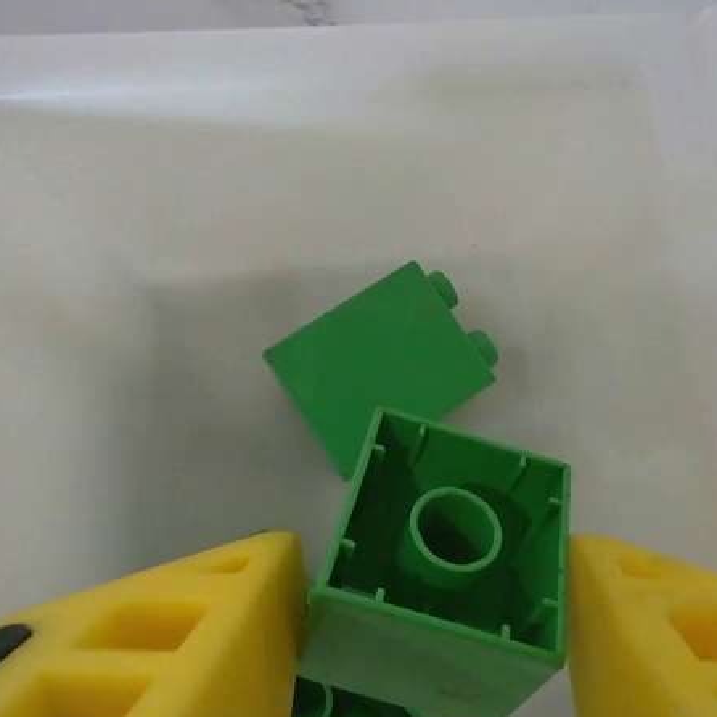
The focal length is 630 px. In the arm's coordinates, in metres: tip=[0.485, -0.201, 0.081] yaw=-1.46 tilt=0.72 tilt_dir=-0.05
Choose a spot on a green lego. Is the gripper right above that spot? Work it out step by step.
Green lego: pixel (430, 629)
Going straight down, the gripper lands at: (433, 566)
Offset right in the picture ≈ -0.003 m
Offset up in the picture ≈ -0.007 m
Picture right, in the arm's axes = (cos(yaw), sin(yaw)) = (cos(-1.46), sin(-1.46)) = (0.111, -0.994)
Picture up, in the arm's axes = (-sin(yaw), cos(yaw)) = (0.994, 0.111)
Move = offset right × picture right + offset up × picture up = -0.003 × (0.111, -0.994) + (-0.007) × (0.994, 0.111) = (-0.007, 0.002) m
New position = tip + move = (0.485, -0.201) + (-0.007, 0.002) = (0.478, -0.199) m
Distance to move = √((-0.007)² + 0.002²) = 0.007 m
Lined up (within 0.02 m)? 0.007 < 0.02, so yes
